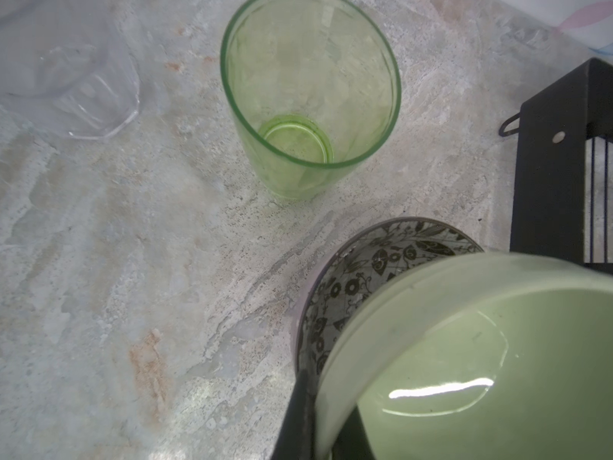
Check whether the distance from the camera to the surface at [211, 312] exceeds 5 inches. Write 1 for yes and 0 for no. 1
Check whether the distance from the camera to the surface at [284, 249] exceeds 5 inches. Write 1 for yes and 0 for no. 1
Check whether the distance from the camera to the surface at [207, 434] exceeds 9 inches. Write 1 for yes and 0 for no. 0
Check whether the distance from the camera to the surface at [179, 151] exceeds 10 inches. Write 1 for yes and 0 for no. 0
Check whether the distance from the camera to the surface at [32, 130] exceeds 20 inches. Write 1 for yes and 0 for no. 0
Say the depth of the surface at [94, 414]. Approximately 16.0 centimeters.
